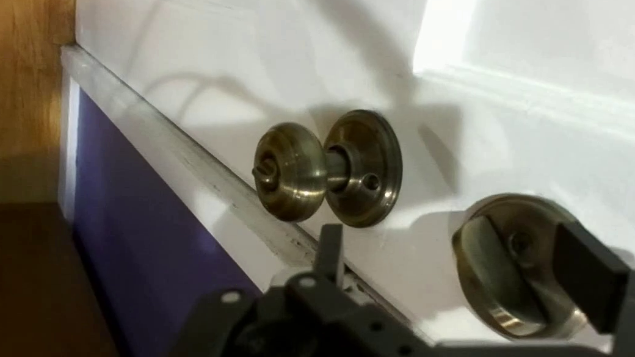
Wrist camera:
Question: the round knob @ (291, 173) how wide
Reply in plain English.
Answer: From the image, the width of the round knob @ (291, 173) is estimated at 4 centimeters.

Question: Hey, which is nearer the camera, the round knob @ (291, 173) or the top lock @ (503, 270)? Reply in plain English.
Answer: Between the round knob @ (291, 173) and the top lock @ (503, 270), the one more in the foreground is the top lock.

